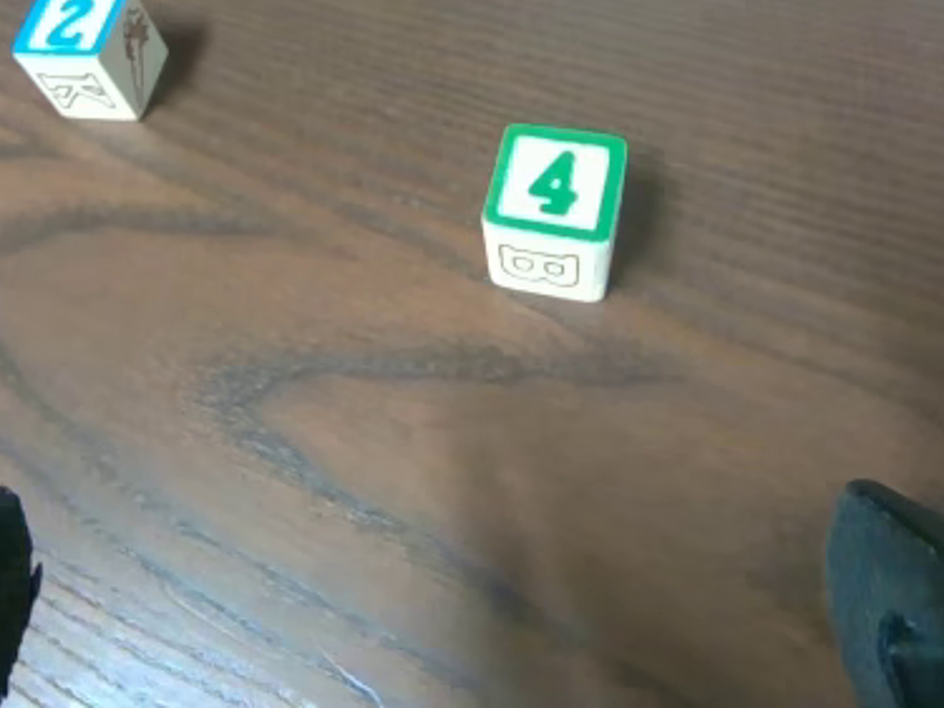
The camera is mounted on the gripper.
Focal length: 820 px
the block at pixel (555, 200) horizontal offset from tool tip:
Right: 0.031 m.
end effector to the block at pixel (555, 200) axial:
0.104 m.
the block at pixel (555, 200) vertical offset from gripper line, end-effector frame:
Up: 0.004 m.
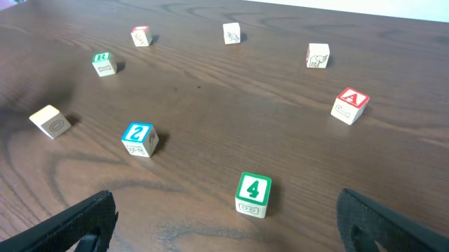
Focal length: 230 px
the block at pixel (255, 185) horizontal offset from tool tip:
Right: 0.030 m.
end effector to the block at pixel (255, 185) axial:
0.102 m.
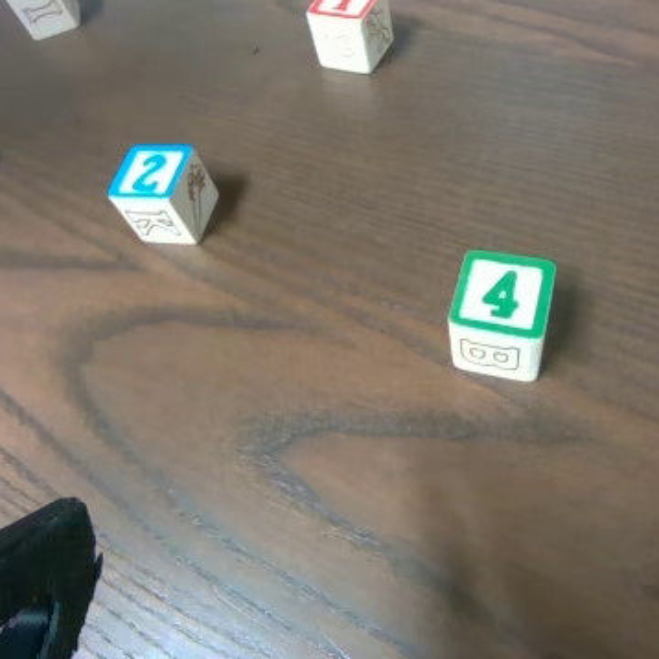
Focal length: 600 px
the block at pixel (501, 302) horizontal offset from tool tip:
Right: 0.039 m.
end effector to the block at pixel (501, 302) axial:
0.101 m.
